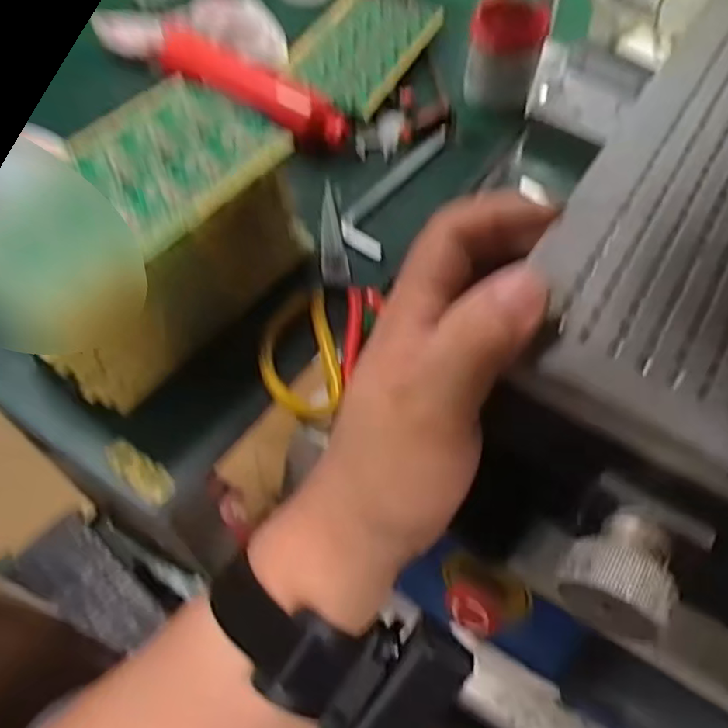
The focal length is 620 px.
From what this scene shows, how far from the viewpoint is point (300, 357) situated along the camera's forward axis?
41.4 cm

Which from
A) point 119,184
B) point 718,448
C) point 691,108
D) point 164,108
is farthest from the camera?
point 164,108

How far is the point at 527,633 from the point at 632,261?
0.942 feet

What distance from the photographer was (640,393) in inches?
7.58

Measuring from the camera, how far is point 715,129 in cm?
26.3

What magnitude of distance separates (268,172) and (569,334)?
24.3 centimetres

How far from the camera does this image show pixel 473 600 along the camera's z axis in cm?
40.5

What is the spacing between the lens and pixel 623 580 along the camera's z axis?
19.1cm

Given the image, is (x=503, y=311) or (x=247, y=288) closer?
(x=503, y=311)

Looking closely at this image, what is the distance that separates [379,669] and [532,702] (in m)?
0.253

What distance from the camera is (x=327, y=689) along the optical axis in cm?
23.6

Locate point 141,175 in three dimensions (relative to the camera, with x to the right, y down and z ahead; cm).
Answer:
(-12.6, -10.7, 35.1)

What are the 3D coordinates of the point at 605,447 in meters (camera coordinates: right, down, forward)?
(0.083, 0.029, 0.212)

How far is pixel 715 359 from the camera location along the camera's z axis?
20.0 centimetres

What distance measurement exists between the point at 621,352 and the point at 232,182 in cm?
24.5

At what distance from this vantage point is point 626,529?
20.7 centimetres

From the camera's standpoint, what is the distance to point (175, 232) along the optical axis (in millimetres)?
338

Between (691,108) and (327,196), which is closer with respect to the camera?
(691,108)

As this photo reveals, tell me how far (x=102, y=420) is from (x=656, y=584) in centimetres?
29.7

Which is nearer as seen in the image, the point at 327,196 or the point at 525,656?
the point at 525,656

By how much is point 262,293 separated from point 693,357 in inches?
11.24

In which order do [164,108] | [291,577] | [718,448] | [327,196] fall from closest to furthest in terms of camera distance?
[718,448]
[291,577]
[164,108]
[327,196]

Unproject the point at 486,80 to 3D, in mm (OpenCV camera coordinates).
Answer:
(112, -259, 565)
